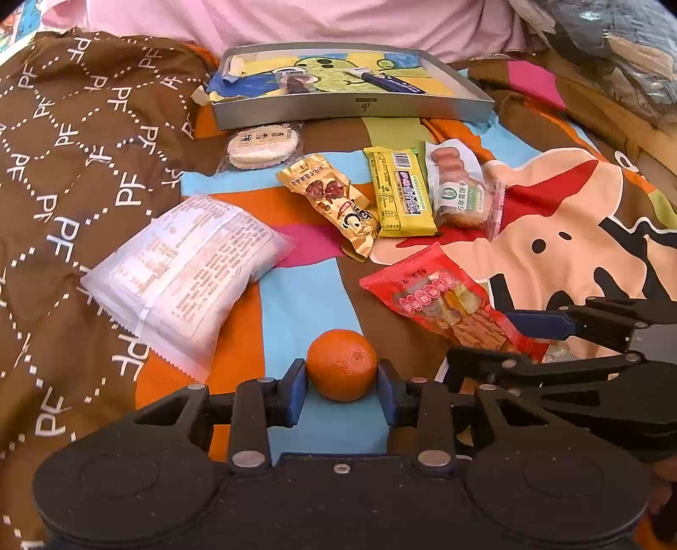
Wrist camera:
Operator: Which sits closer to the camera, the spot at (539, 247) or the spot at (590, 336), in this frame?
A: the spot at (539, 247) B: the spot at (590, 336)
Robot: B
Operator: What is the distance between the camera and the spot at (174, 152)?
A: 270 millimetres B: 116 millimetres C: 177 millimetres D: 412 millimetres
Robot: A
Operator: From the spot at (539, 247), how far is the spot at (580, 352)?
A: 307 millimetres B: 177 millimetres C: 102 millimetres D: 532 millimetres
Robot: C
Operator: How far into the scene is the spot at (415, 106), counting from the camera?
A: 321 millimetres B: 223 millimetres
Robot: A
Operator: how far away is the spot at (269, 141) from the spot at (174, 152)
A: 102 millimetres B: 171 millimetres C: 60 millimetres D: 36 millimetres
Robot: A
Operator: Report the depth value at the spot at (191, 265).
A: 395 millimetres B: 184 millimetres
Robot: B
Operator: distance from camera to the spot at (269, 141)?
A: 284 millimetres B: 573 millimetres
Robot: A
